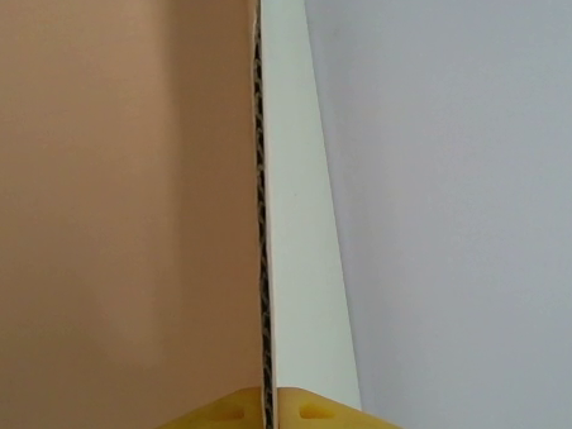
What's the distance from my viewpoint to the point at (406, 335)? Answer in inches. I'd estimate 18.5 in.
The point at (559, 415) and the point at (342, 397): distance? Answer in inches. Around 7.3 in, point to point.
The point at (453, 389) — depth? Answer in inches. Around 18.1 in.
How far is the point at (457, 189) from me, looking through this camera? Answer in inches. Depth: 16.9 in.
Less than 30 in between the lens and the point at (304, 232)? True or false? True.
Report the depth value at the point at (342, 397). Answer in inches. Depth: 16.7 in.
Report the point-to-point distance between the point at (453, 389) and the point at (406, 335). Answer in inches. That's roughly 2.5 in.
